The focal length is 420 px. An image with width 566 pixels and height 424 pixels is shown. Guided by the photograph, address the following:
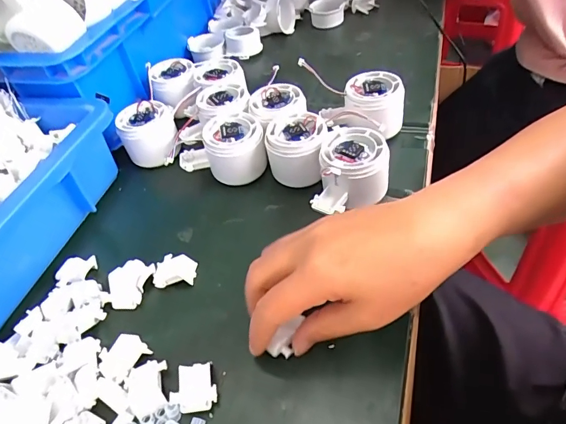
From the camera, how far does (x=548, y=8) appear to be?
553 mm

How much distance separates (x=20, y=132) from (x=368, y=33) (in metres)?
0.461

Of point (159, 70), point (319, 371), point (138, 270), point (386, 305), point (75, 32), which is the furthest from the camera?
point (159, 70)

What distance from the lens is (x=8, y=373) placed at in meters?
0.287

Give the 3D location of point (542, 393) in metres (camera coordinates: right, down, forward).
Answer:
(0.245, 0.172, 0.392)

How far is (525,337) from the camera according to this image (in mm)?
434

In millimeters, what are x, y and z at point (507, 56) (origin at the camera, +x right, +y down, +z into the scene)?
(459, -318, 849)

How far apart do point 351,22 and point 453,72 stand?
98.0 centimetres

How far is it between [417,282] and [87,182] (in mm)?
303

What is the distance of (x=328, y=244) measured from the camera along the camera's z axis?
0.242 m

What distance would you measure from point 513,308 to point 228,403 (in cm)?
34.3

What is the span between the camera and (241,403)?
270 millimetres

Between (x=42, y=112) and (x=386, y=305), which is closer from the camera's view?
(x=386, y=305)

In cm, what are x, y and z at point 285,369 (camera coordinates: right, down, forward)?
(0.2, 10.7, 28.1)

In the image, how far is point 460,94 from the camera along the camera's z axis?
902 millimetres

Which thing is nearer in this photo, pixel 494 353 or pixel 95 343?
pixel 95 343

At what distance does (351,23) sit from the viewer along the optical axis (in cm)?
62.7

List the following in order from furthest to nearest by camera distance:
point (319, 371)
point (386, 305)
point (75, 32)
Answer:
point (75, 32)
point (319, 371)
point (386, 305)

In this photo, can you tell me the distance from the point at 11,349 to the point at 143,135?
0.735 feet

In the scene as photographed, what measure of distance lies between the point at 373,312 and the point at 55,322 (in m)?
0.244

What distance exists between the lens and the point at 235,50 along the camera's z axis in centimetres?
59.2

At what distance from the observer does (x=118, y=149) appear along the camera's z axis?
0.432 metres

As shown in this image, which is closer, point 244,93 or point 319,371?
point 319,371
